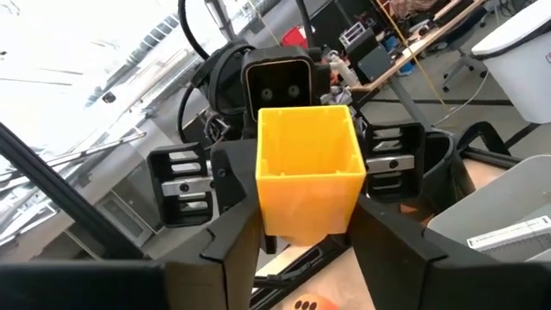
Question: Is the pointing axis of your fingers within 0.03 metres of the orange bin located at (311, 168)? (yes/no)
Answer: yes

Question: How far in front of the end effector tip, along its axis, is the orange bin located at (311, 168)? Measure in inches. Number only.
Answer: 0.3

